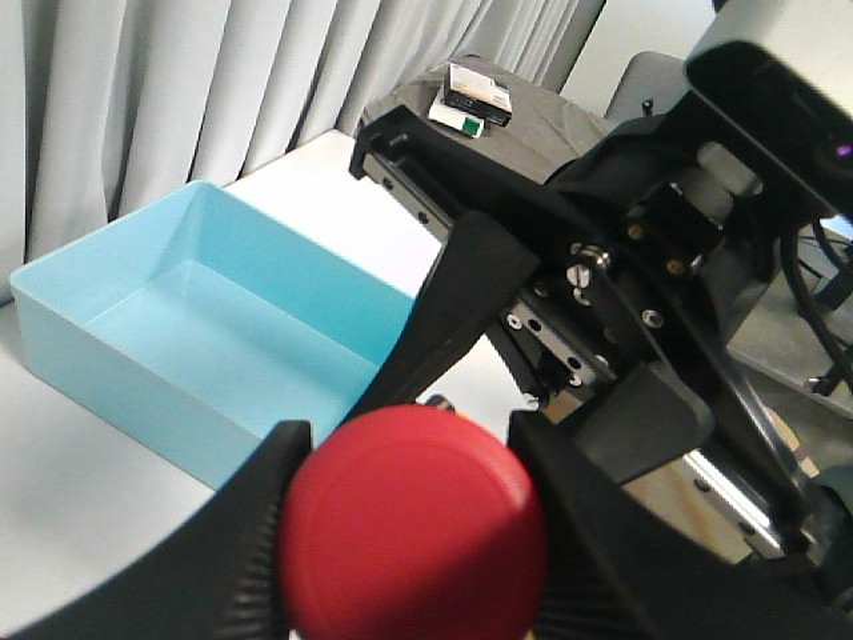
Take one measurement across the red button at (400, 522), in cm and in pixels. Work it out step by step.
True size ≈ 3.6 cm
Edge pixels: (281, 522), (543, 522)
Apparent size = 543 - 281 = 262 px
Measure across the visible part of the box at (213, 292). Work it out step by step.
True size ≈ 24.7 cm
Edge pixels: (126, 431), (263, 215)
Apparent size = sqrt((263 - 126)^2 + (431 - 215)^2) = 256 px
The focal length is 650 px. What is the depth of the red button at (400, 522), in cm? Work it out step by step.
Distance = focal length * true size / apparent size = 650 * 3.6 / 262 = 8.9 cm
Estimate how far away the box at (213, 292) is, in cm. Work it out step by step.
Distance = focal length * true size / apparent size = 650 * 24.7 / 256 = 62.7 cm
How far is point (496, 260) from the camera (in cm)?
15.9
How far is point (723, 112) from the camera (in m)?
0.145
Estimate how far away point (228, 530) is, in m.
0.079
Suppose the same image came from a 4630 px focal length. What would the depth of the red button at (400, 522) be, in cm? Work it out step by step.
Distance = focal length * true size / apparent size = 4630 * 3.6 / 262 = 63.6 cm
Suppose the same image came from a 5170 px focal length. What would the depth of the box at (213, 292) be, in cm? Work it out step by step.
Distance = focal length * true size / apparent size = 5170 * 24.7 / 256 = 498.8 cm
